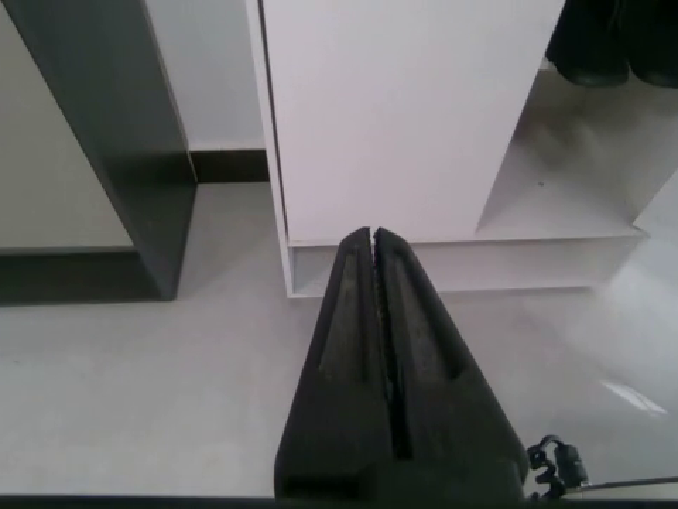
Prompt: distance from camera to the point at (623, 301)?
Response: 73.0 cm

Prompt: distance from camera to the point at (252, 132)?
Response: 79.2 cm

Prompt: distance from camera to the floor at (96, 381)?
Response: 63.1 cm

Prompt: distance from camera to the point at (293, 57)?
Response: 40.2 cm

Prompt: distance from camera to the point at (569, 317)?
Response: 71.3 cm

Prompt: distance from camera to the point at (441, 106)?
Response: 45.3 cm

